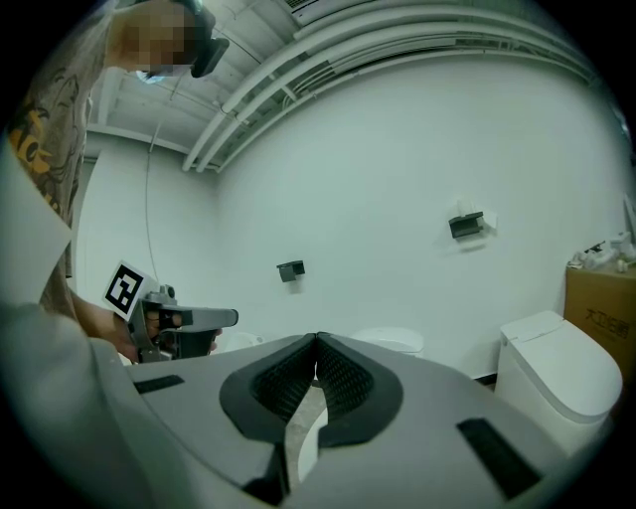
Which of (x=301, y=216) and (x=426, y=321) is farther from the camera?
(x=301, y=216)

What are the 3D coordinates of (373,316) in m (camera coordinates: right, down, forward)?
(0.348, 0.384, 0.860)

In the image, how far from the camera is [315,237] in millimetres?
1054

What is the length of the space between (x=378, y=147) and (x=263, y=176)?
1.05 meters

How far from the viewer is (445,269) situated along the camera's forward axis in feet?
2.19

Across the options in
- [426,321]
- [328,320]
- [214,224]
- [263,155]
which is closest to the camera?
[426,321]

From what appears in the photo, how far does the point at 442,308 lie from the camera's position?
2.186 ft

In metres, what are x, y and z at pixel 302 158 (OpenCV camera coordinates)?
(-0.120, -0.797, 1.108)

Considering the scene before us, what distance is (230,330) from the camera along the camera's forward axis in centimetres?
153.9

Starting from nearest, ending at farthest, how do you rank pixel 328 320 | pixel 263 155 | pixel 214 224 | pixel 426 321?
pixel 426 321 < pixel 328 320 < pixel 263 155 < pixel 214 224

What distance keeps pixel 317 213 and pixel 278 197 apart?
16.85 inches

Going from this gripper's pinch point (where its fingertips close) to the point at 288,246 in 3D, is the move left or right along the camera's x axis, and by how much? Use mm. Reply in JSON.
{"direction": "left", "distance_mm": 219}

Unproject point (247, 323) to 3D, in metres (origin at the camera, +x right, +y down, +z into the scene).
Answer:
(-0.747, 0.741, 1.448)

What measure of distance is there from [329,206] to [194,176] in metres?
1.97

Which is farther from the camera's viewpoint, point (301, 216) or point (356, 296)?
point (301, 216)

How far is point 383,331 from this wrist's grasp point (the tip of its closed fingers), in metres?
0.69

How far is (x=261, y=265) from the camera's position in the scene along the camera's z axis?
132.4cm

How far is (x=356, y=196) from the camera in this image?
0.91m

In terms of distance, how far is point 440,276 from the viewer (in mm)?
680

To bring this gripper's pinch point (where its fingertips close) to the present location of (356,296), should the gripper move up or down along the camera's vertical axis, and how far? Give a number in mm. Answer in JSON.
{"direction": "down", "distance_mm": 213}

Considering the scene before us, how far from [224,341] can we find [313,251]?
152.5 centimetres

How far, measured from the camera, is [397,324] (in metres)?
0.79

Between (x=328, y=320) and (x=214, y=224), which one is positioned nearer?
(x=328, y=320)

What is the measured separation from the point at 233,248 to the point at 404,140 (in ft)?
6.04

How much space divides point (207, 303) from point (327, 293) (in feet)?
4.56

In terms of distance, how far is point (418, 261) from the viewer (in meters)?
0.74

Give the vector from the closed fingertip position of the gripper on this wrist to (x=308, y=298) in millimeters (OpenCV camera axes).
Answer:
(-57, 273, 979)
